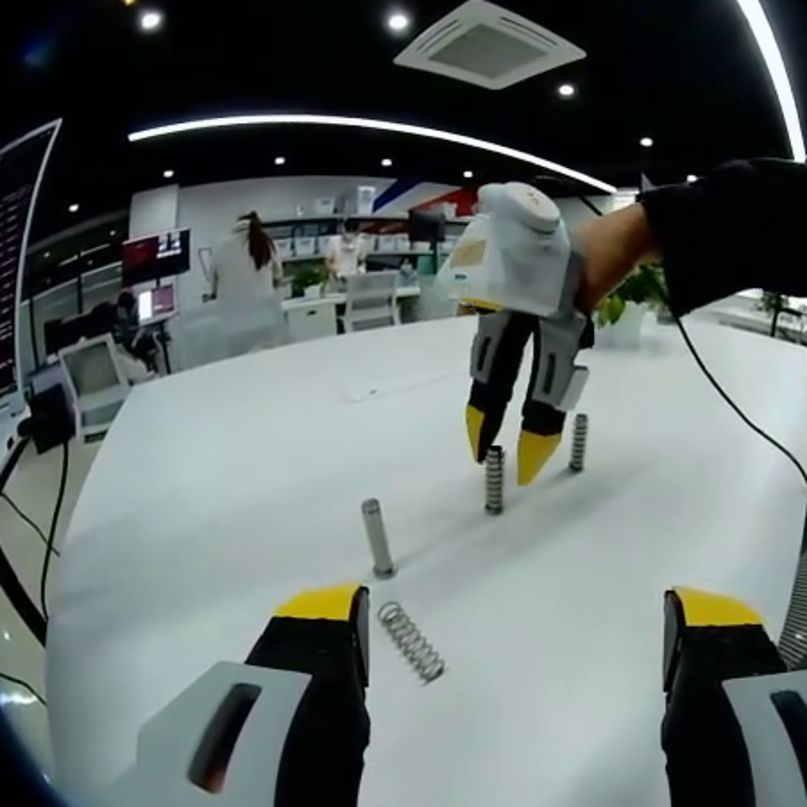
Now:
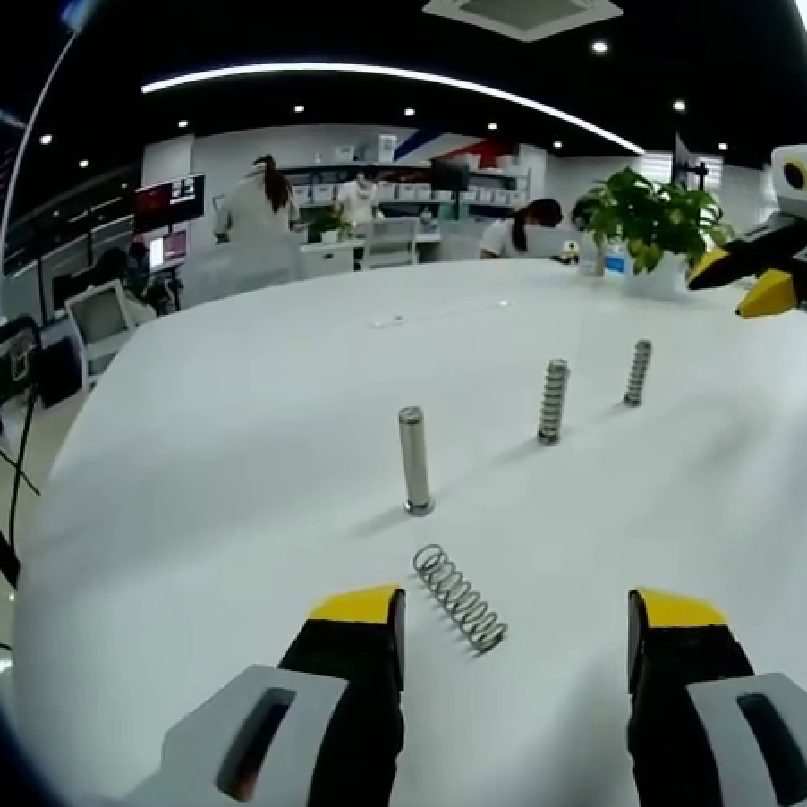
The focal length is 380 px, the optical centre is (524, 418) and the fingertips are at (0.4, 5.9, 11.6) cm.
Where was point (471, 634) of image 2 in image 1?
[419, 667]
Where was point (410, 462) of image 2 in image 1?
[374, 540]
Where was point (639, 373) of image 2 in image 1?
[580, 443]
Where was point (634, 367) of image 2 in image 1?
[575, 438]
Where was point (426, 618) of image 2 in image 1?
[388, 657]
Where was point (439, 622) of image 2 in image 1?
[397, 659]
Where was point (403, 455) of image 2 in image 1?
[367, 535]
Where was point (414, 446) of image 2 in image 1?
[374, 530]
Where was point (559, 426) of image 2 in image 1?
[502, 500]
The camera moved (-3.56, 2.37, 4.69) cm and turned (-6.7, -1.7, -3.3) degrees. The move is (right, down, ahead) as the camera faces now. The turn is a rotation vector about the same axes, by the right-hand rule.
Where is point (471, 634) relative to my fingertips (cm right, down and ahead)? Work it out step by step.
Match in image 1: (419, 667)
Lens distortion: too large to triangulate
Depth by eye ~ 12.7 cm
Right of the camera ~ -2.0 cm
Down from the camera ~ 8.2 cm
From the fingertips = (right, down, depth) - fingertips = (-2.0, 8.2, 12.7) - (0.4, 5.9, 11.6) = (-2.4, 2.3, 1.1) cm
Between the fingers? no
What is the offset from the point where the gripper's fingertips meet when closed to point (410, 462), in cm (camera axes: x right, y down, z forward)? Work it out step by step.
Match in image 1: (374, 540)
Lens distortion: too large to triangulate
Depth by eye ~ 17.6 cm
Right of the camera ~ -5.5 cm
Down from the camera ~ 2.1 cm
From the fingertips = (right, down, depth) - fingertips = (-5.5, 2.1, 17.6) - (0.4, 5.9, 11.6) = (-5.9, -3.8, 6.0) cm
Between the fingers? no
